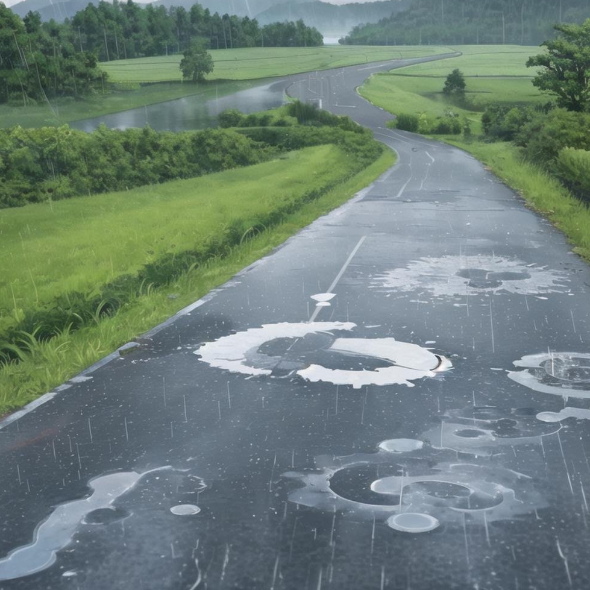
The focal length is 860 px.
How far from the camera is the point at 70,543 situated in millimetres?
5028

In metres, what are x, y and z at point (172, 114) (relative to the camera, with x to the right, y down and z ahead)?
(-7.20, -10.59, 49.85)

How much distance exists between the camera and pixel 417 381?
8395mm

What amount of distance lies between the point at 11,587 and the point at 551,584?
284 cm

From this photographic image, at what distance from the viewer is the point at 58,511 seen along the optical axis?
5.49 m

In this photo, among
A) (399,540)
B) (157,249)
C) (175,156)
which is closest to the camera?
(399,540)

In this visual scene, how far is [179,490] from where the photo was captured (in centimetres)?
581

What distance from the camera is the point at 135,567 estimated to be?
471 cm

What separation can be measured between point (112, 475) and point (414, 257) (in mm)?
11193

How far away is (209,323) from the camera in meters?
11.2

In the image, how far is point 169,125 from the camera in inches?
1796

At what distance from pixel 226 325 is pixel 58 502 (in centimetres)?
556

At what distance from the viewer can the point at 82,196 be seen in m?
33.6

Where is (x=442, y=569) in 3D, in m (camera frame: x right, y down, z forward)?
(0.80, 1.49, 4.67)

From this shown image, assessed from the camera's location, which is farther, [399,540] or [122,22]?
[122,22]

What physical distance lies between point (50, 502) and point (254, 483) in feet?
4.47

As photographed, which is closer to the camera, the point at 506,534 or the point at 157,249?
the point at 506,534

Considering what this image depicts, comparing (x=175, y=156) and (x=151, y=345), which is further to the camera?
(x=175, y=156)

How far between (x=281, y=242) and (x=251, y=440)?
1253 centimetres

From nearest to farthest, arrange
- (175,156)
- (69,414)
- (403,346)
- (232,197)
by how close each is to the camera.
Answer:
(69,414), (403,346), (232,197), (175,156)

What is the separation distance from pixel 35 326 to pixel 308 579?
7476 millimetres

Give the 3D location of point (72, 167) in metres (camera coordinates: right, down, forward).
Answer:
(-9.08, -5.22, 34.66)

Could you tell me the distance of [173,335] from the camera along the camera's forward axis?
10617 millimetres
